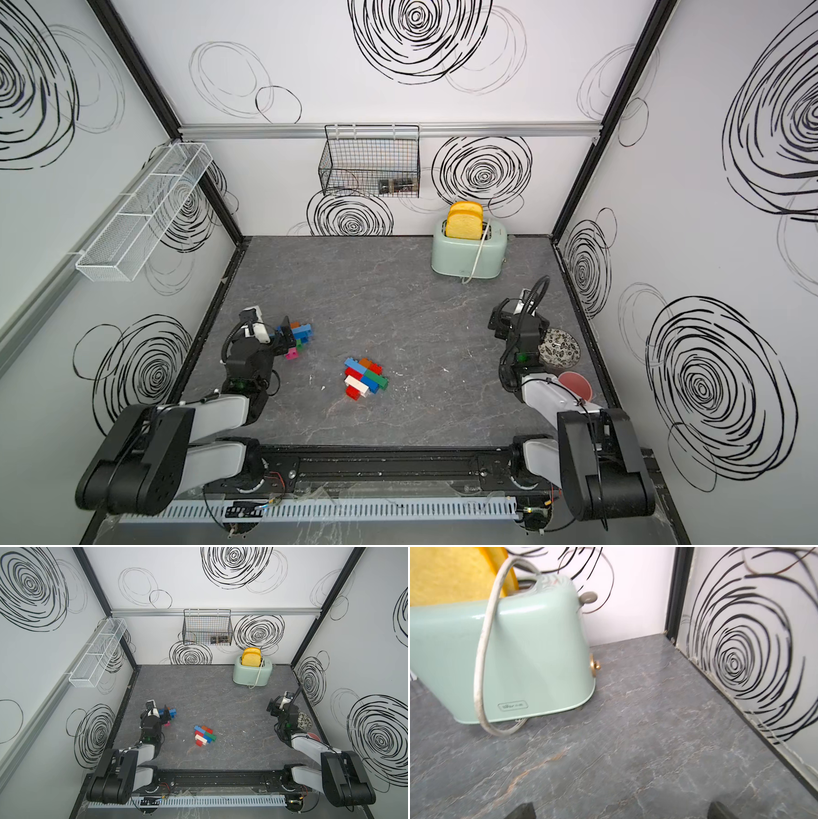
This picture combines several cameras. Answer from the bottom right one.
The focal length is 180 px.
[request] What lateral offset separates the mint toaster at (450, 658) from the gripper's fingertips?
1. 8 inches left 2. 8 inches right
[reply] 1
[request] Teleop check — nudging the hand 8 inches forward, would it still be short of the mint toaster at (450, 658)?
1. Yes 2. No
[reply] 2
